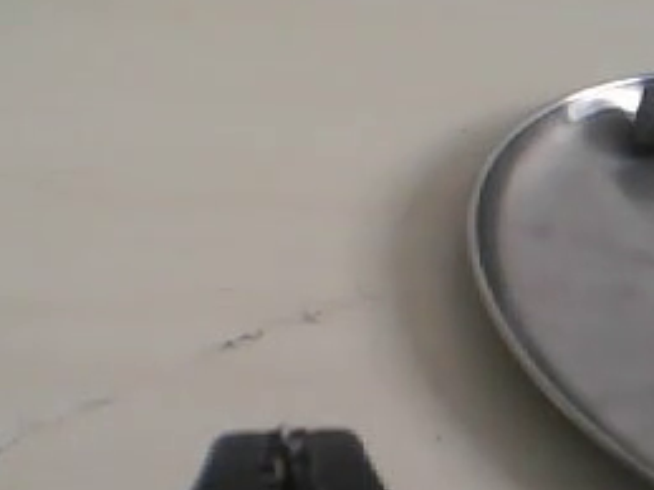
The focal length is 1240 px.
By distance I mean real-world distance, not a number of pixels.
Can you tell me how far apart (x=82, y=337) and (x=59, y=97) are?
0.14 meters

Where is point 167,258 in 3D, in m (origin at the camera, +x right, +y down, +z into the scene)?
(-0.053, 0.005, 0.415)

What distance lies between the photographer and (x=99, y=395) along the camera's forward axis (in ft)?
1.19

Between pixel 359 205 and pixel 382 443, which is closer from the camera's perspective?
pixel 382 443

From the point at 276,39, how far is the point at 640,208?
18.0 cm

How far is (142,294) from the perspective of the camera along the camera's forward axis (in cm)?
40.0

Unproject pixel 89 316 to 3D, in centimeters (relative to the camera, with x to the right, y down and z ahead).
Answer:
(-7.5, 2.3, 38.9)

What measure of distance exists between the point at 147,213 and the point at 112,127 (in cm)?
5.8

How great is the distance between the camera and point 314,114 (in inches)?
19.56

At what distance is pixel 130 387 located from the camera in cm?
36.5

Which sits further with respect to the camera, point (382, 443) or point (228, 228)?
point (228, 228)

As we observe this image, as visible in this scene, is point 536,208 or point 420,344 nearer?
point 420,344

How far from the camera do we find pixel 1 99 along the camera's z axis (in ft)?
1.60

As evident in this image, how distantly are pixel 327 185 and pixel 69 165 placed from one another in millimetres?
96

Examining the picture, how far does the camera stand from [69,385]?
364 millimetres

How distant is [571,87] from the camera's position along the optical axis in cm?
53.3

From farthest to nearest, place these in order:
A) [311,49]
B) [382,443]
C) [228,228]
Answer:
[311,49] → [228,228] → [382,443]

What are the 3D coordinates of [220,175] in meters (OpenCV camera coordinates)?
(-0.039, -0.026, 0.457)

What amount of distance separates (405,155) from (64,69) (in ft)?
0.48

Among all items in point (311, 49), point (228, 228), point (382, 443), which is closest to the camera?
point (382, 443)

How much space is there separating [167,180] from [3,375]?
112 millimetres

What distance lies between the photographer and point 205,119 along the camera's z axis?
0.49 meters

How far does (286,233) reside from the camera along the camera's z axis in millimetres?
433
